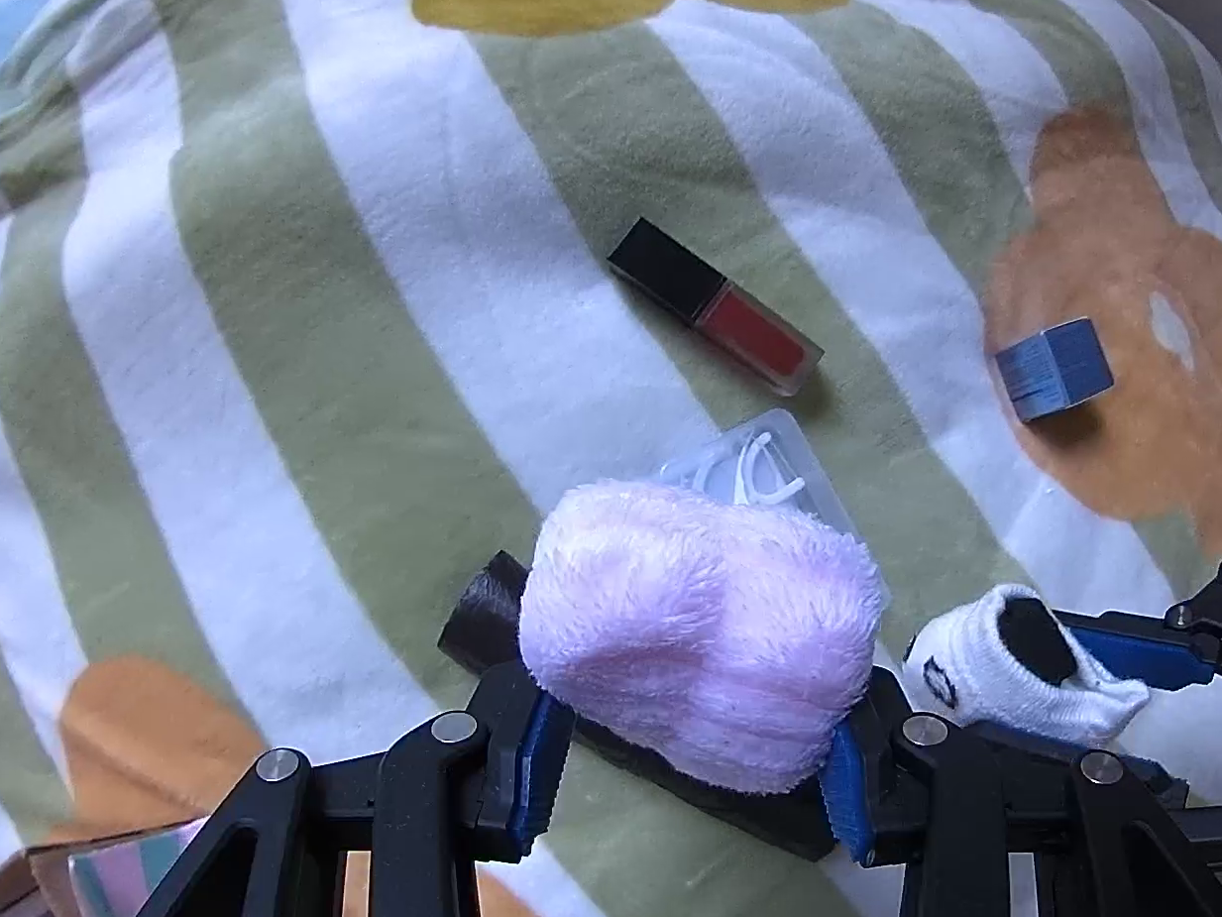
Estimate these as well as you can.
### If we want the red lip gloss tube and the small blue cube located at (1051, 371) less likely to touch, which way should the small blue cube located at (1051, 371) be nudged sideways in the picture, right or left?
Options: left | right
right

### Measuring how far the red lip gloss tube is from the small blue cube located at (1051, 371), with the tape's end hooked on the red lip gloss tube, which way does the tape run across the photo: left or right?
Options: left | right
right

